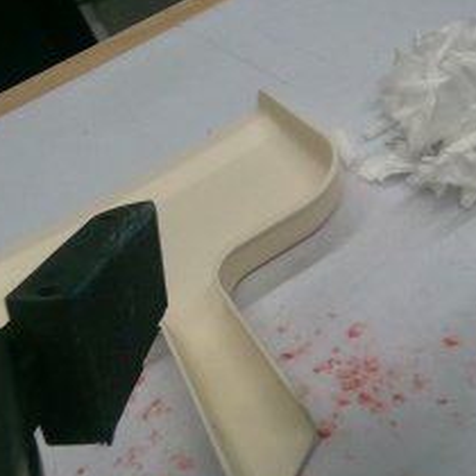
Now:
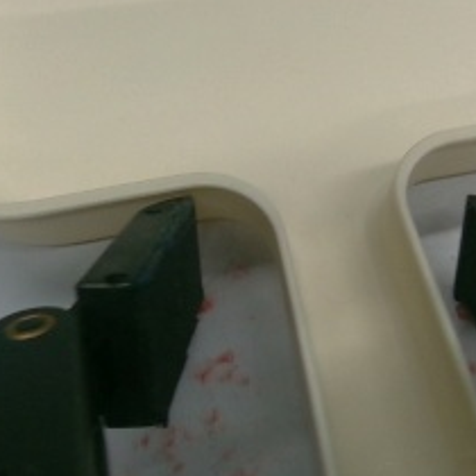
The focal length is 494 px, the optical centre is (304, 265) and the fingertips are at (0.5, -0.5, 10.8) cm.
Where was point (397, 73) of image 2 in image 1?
[221, 222]
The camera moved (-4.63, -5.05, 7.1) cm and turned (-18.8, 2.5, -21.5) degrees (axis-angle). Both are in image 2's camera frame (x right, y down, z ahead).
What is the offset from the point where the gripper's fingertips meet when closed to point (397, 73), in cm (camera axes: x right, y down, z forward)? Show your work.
Same point in image 1: (221, 222)
Lens distortion: small
Without the rotation = (221, 222) rotated by (18.8, -2.5, 21.5) degrees = (246, 14)
Disparity in x = 246 - 397 = -151 px
Pixels from centre = 246 - 304 = -58 px
Depth = (focal length * move right - pixels from centre * move ahead) / disparity = (494 * (-4.63) - (-58) * 7.1) / (-151) = (-2287.22 - (-411.8)) / (-151) = -1875.42 / (-151) = 12.4 cm
Right of the camera = (x - centre x) * depth / focal length = (397 - 304) * 12.4 / 494 = 2.3 cm
Down from the camera = (y - centre y) * depth / focal length = (73 - 265) * 12.4 / 494 = -4.8 cm
Offset = (right, down, depth) - fingertips = (2.3, -4.8, 12.4) - (0.5, -0.5, 10.8) = (1.8, -4.3, 1.6) cm
Between the fingers? no
